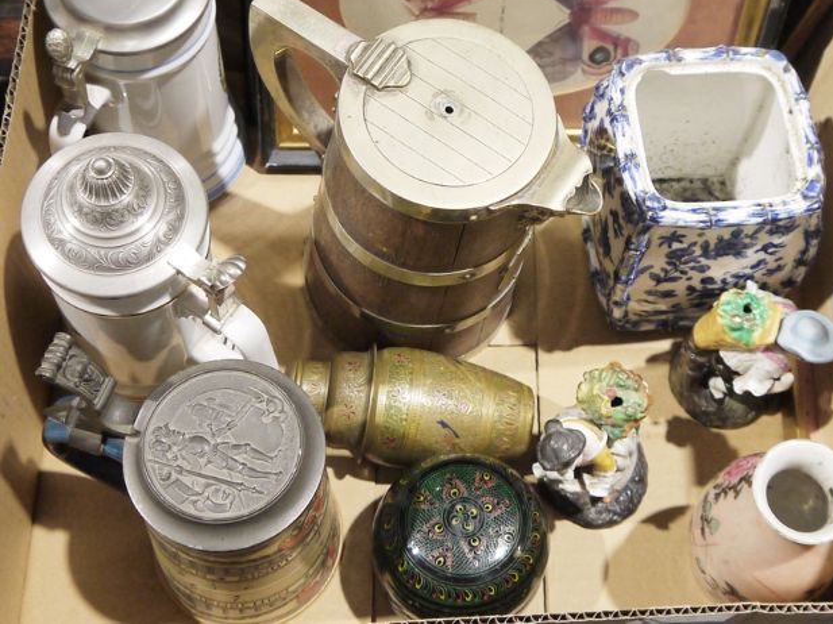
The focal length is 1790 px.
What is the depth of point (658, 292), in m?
1.087
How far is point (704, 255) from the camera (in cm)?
105.2
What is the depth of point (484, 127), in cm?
94.7
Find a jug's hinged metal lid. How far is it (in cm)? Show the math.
Pixel: (450, 120)
Edges: (344, 83), (587, 172)
Size in the image = sqrt((587 - 344)**2 + (172 - 83)**2) = 259 px
Physical size ~ 13.7 cm
Depth = focal length * physical size / size in the image = 1790 * 13.7 / 259 = 94.7 cm
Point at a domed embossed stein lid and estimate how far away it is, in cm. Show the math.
Pixel: (115, 218)
Edges: (22, 227), (205, 210)
Size in the image = sqrt((205 - 22)**2 + (227 - 210)**2) = 184 px
Physical size ~ 9.7 cm
Depth = focal length * physical size / size in the image = 1790 * 9.7 / 184 = 94.4 cm
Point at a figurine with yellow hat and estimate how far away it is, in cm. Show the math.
Pixel: (747, 355)
Edges: (675, 397), (821, 314)
Size in the image = sqrt((821 - 675)**2 + (397 - 314)**2) = 168 px
Physical size ~ 9.9 cm
Depth = focal length * physical size / size in the image = 1790 * 9.9 / 168 = 105.5 cm
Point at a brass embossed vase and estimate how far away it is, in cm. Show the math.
Pixel: (416, 407)
Edges: (292, 377), (532, 420)
Size in the image = sqrt((532 - 292)**2 + (420 - 377)**2) = 244 px
Physical size ~ 13.9 cm
Depth = focal length * physical size / size in the image = 1790 * 13.9 / 244 = 102.0 cm
